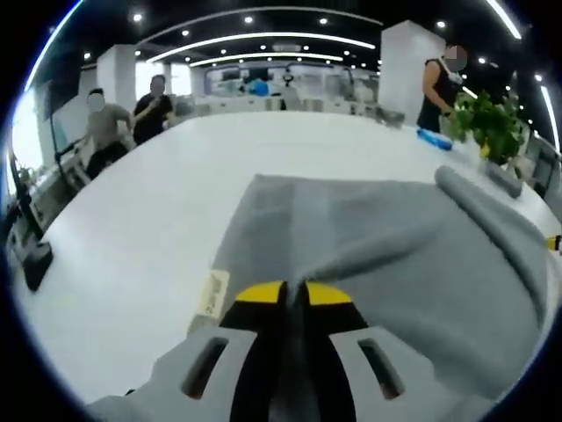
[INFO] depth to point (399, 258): 14 cm
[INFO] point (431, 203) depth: 21 cm
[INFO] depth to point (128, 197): 23 cm
